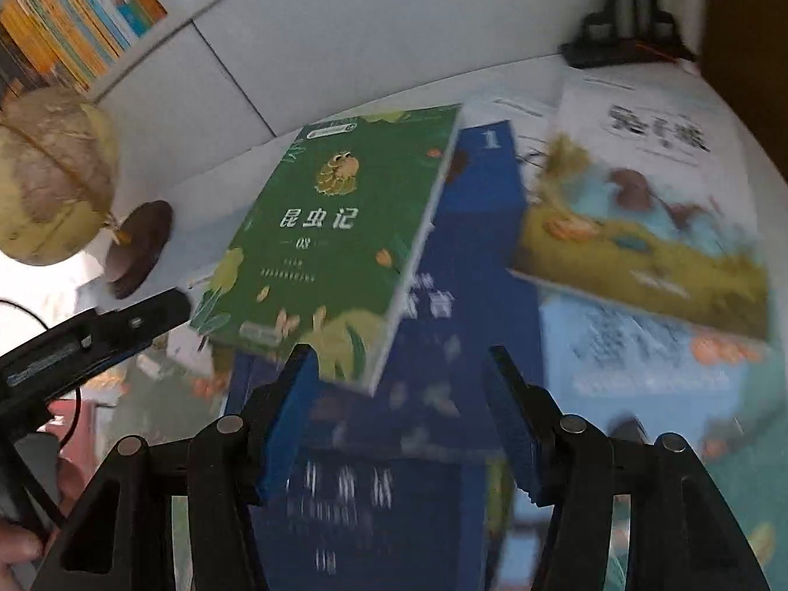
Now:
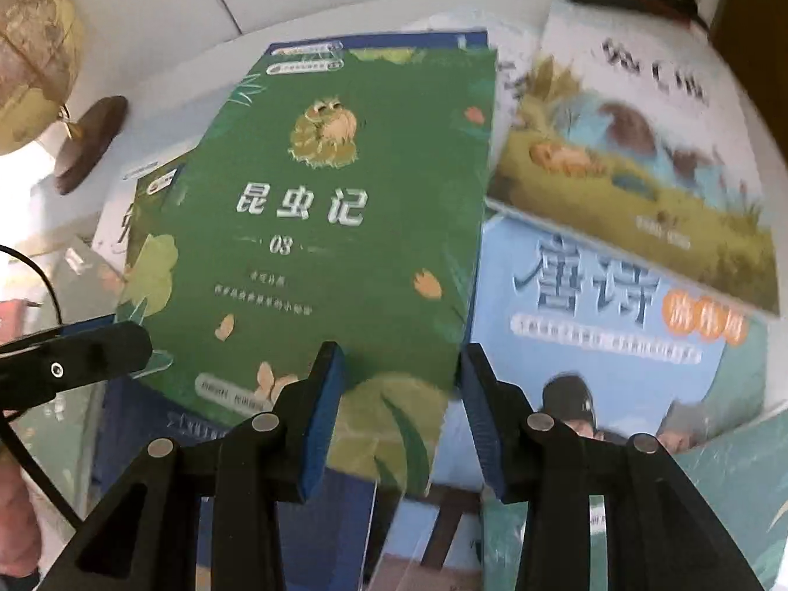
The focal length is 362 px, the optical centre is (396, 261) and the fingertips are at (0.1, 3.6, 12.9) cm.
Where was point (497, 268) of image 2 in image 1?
[550, 335]
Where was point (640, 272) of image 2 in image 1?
[647, 321]
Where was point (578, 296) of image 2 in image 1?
[606, 350]
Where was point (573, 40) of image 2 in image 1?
[582, 114]
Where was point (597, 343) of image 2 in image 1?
[638, 387]
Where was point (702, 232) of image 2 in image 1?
[695, 278]
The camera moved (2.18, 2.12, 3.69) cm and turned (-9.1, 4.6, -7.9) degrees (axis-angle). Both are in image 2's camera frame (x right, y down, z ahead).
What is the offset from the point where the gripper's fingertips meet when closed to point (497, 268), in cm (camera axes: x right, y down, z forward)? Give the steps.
Same point in image 1: (550, 335)
Lens distortion: too large to triangulate
Depth by eye ≈ 14.5 cm
Right of the camera ≈ 4.2 cm
Down from the camera ≈ 0.3 cm
From the fingertips = (right, down, depth) − fingertips = (4.2, 0.3, 14.5) − (0.1, 3.6, 12.9) = (4.1, -3.3, 1.6) cm
Between the fingers? no
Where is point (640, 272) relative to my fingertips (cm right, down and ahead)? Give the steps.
Same point in image 1: (647, 321)
Lens distortion: too large to triangulate
Depth by eye ≈ 13.2 cm
Right of the camera ≈ 10.7 cm
Down from the camera ≈ 0.5 cm
From the fingertips = (right, down, depth) − fingertips = (10.7, 0.5, 13.2) − (0.1, 3.6, 12.9) = (10.6, -3.1, 0.3) cm
Between the fingers? no
